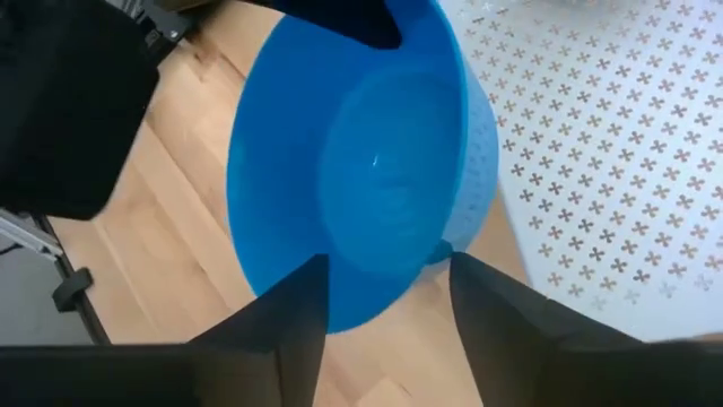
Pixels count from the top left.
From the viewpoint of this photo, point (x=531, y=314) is 3 in away.
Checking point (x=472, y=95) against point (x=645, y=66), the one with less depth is point (x=472, y=95).
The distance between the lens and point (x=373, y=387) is 13 in.
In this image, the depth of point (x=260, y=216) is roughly 7 in.
